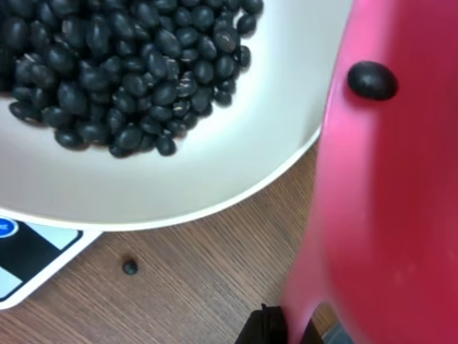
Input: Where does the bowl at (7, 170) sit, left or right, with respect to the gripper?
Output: Left.
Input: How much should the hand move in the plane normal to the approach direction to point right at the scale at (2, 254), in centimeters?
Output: Go 13.4 cm to the left and 2.5 cm down.
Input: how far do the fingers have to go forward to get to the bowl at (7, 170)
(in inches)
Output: It's 1.2 in.
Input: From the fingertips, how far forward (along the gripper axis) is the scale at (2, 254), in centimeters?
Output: Roughly 6.9 cm.
